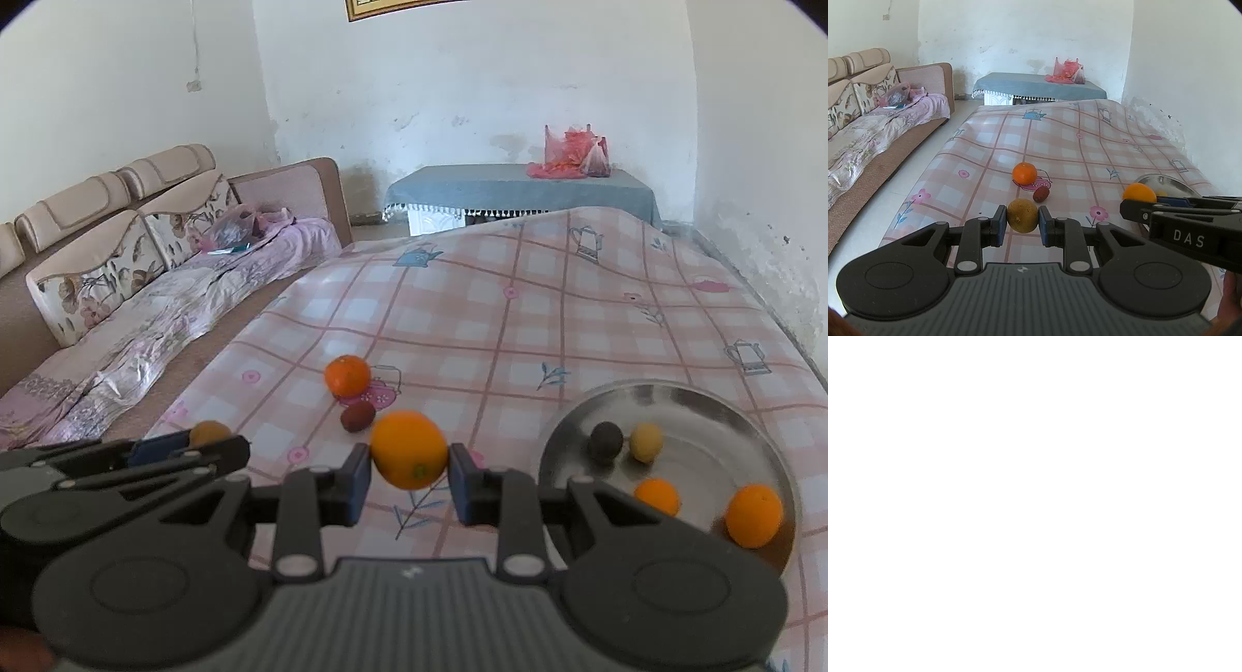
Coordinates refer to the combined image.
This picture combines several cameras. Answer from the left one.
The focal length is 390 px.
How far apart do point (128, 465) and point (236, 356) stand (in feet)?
0.800

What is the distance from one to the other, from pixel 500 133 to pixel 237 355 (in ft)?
7.415

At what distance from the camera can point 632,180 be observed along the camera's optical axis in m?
1.511

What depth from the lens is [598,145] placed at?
1.573 m

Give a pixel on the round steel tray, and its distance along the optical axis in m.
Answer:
(724,409), 0.229 m

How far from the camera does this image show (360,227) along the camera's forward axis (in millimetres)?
2446

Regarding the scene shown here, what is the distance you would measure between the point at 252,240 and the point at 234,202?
44.2 cm

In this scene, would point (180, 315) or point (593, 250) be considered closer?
point (593, 250)

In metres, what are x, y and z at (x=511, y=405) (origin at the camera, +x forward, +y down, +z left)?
(0.308, 0.034, -0.080)

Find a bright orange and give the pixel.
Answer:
(410, 450)

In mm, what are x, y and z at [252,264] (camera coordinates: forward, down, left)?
(1327, -376, 603)

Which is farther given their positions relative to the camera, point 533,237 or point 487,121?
point 487,121

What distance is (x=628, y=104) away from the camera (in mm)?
1624

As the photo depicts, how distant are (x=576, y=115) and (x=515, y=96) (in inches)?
15.15

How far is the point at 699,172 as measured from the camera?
1.659 m

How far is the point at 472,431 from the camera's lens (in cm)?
29.1

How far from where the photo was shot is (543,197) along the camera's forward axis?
1527 mm

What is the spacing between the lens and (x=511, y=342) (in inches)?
15.04

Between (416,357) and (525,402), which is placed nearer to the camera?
(525,402)
